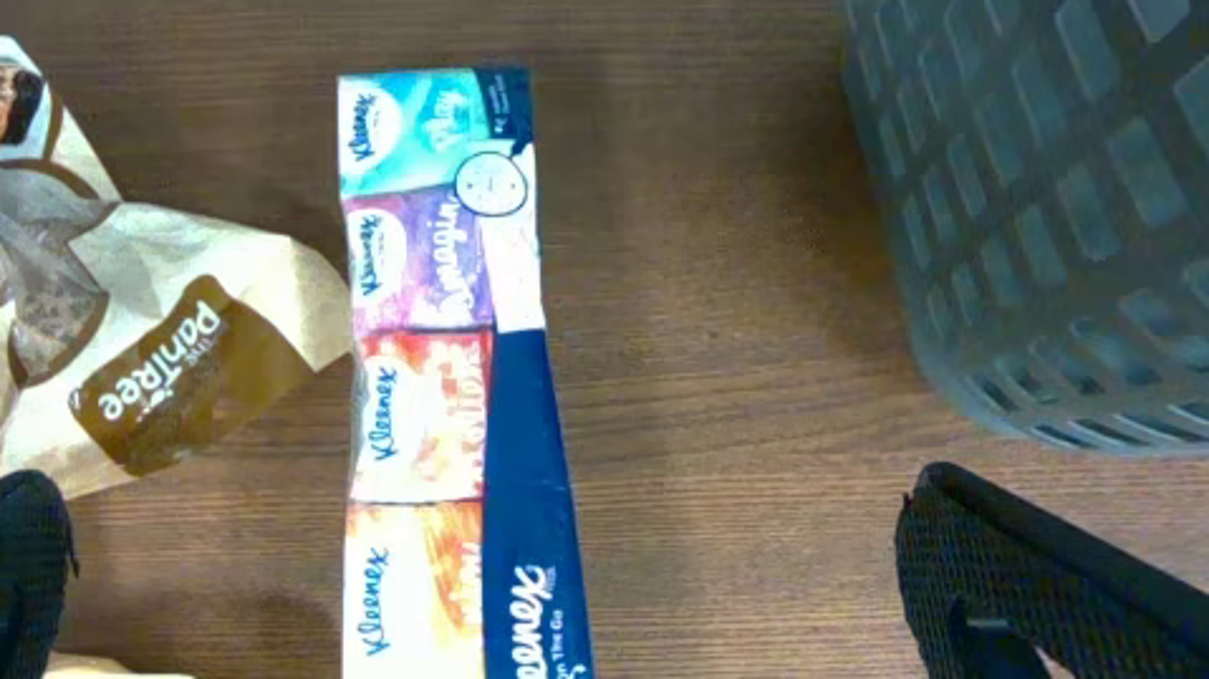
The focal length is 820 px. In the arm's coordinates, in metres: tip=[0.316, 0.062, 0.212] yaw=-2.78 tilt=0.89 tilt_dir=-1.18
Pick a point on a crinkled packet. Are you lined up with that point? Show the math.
Crinkled packet: at (465, 599)
Spot straight below the gripper: (517, 569)
Error right in the image ≈ -0.015 m
Error up in the image ≈ -0.008 m
Image right, in the arm's axes = (cos(yaw), sin(yaw)) = (cos(-2.78), sin(-2.78)) = (-0.935, -0.354)
Image up, in the arm's axes = (-sin(yaw), cos(yaw)) = (0.354, -0.935)
Move = error right × image right + error up × image up = -0.015 × (-0.935, -0.354) + (-0.008) × (0.354, -0.935) = (0.011, 0.013) m
New position = tip + move = (0.316, 0.062) + (0.011, 0.013) = (0.327, 0.075) m
Length of the move = √(0.011² + 0.013²) = 0.017 m
Lined up (within 0.02 m)? 0.017 < 0.02, so yes
